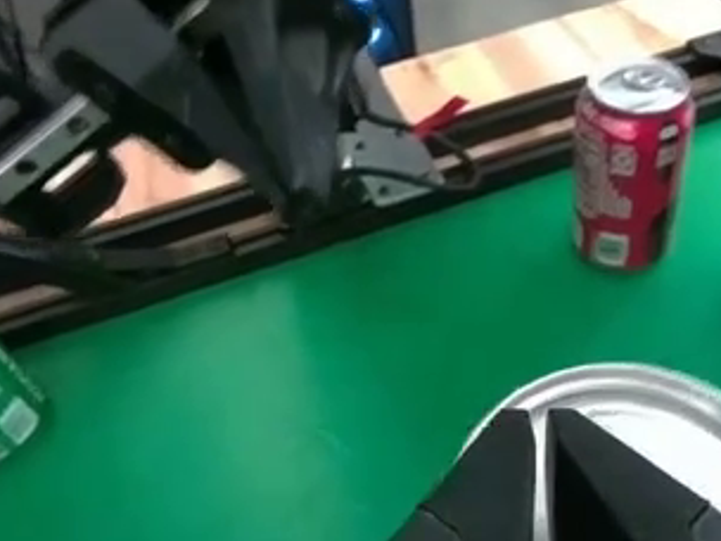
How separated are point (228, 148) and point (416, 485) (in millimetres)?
268

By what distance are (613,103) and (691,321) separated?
0.14 m

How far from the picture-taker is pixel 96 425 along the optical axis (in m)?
0.47

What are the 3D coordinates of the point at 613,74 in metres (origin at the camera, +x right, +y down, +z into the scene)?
(0.139, -0.108, 0.416)

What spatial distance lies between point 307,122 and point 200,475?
0.966ft

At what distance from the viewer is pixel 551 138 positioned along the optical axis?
54.9cm

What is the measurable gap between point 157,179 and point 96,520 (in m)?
0.27

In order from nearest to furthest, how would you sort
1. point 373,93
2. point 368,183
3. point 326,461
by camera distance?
point 326,461 → point 368,183 → point 373,93

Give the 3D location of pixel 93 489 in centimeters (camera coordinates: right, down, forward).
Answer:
(-14.5, 12.1, 44.3)

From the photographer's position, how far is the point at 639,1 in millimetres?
684

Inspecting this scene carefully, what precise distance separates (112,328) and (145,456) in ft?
0.34

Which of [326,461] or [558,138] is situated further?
[558,138]

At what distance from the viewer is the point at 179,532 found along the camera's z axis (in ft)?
1.36

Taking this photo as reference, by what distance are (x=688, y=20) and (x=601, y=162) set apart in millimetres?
311

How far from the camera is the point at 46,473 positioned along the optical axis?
0.46 meters

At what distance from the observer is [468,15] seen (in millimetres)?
2200

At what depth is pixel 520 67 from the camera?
63.5cm

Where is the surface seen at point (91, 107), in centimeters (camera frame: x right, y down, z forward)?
(-7.4, -4.5, 23.3)

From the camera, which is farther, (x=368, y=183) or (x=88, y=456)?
(x=368, y=183)

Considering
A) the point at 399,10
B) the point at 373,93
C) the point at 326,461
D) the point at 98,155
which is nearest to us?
the point at 98,155

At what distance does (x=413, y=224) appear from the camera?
21.10 inches

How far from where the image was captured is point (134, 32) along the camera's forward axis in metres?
0.20
